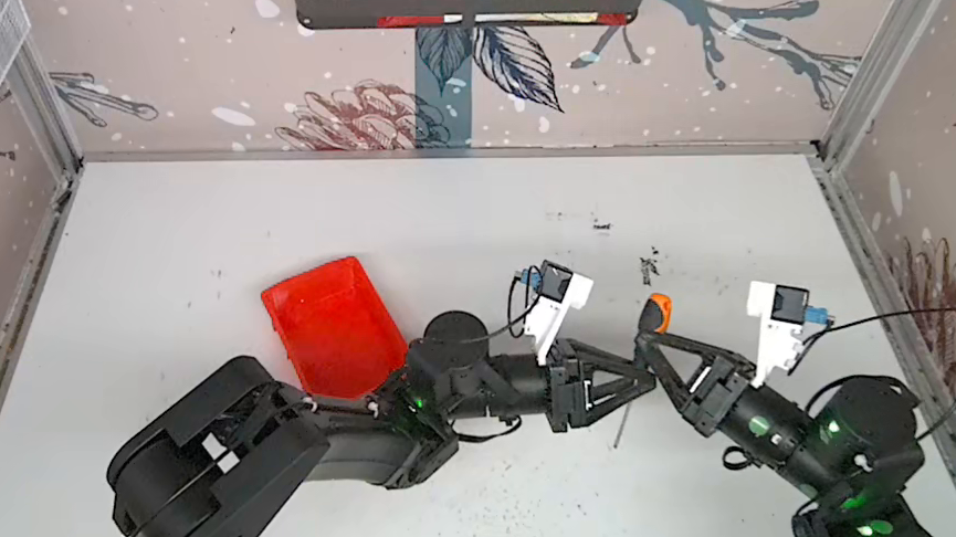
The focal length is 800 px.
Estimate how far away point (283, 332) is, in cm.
96.8
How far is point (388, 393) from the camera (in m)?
0.749
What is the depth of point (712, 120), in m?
1.239
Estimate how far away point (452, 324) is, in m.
0.696
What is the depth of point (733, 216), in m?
1.163
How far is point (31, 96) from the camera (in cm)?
115.5
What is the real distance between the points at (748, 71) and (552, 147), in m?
0.304
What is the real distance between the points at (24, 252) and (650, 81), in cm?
95.4
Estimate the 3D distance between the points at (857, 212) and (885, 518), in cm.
71.2
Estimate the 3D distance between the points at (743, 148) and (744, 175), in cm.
7.8
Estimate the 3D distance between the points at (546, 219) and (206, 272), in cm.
48.3
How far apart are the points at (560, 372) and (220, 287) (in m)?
0.542
